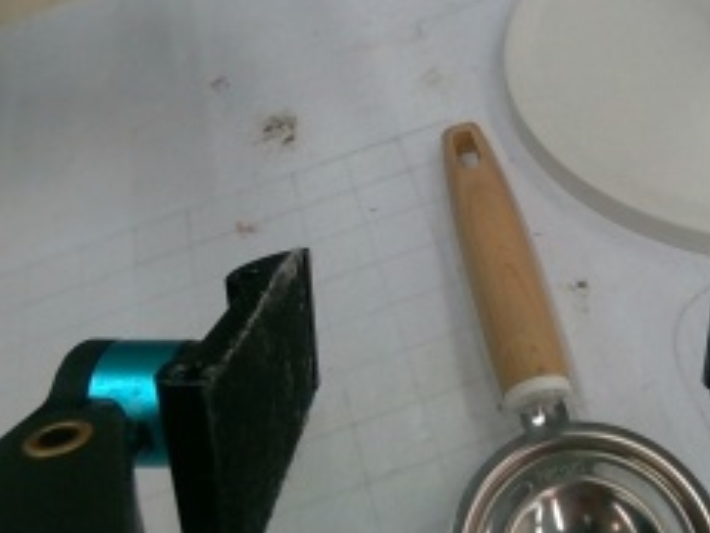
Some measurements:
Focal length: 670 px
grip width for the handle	23mm
